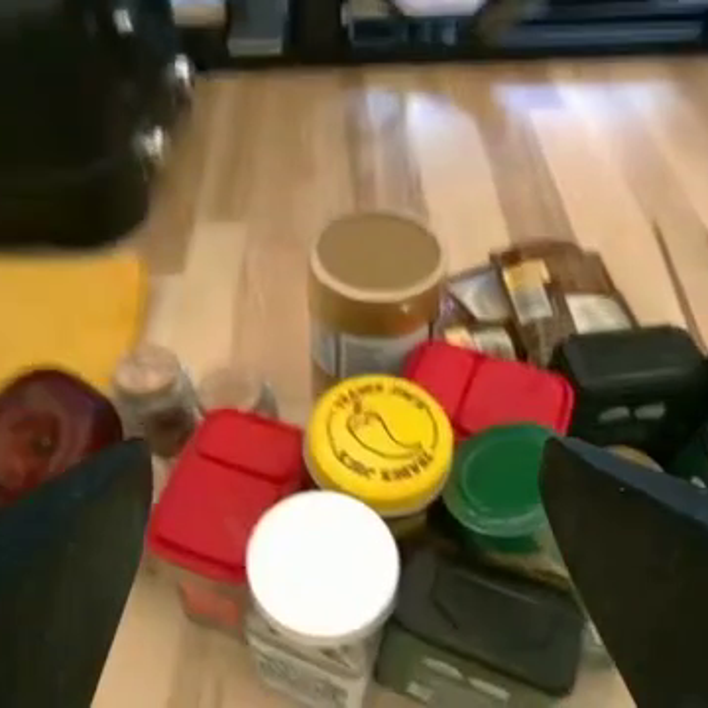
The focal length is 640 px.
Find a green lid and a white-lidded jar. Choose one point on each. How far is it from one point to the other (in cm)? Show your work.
Green lid: pixel (494, 480), depth ≈ 20.7 cm
White-lidded jar: pixel (323, 559), depth ≈ 19.7 cm
Difference across the image ≈ 6.1 cm
Depth difference = 20.7 − 19.7 = 1.0 cm
Total distance = √(difference across the image² + depth difference²) = √(6.1² + 1.0²) = 6.2 cm
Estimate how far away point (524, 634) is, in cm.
19.3
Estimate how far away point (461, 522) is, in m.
0.20
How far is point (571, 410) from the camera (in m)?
0.25
